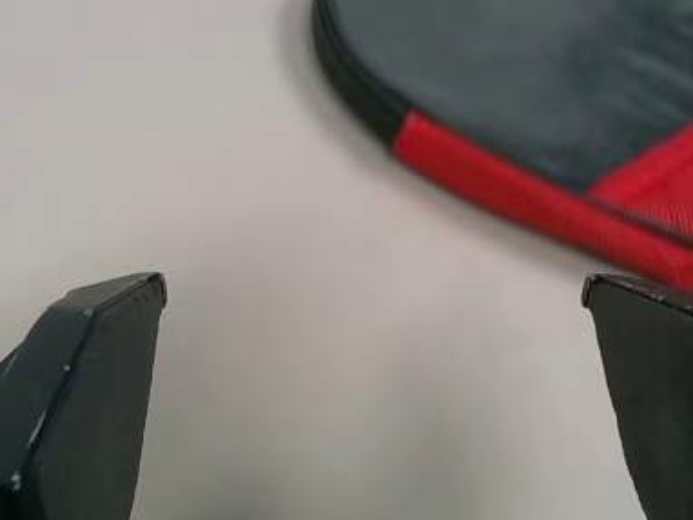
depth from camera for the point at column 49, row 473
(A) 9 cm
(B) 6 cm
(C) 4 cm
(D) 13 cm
B
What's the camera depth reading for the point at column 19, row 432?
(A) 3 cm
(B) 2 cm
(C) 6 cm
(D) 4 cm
C
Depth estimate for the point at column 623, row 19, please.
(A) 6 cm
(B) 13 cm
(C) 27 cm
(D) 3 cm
C
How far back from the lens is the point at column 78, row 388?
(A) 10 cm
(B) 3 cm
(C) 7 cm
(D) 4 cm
C
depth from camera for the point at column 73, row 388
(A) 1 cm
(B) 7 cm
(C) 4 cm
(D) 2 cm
B
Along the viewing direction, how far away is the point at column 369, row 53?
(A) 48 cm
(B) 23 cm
B
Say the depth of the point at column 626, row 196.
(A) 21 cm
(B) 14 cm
A
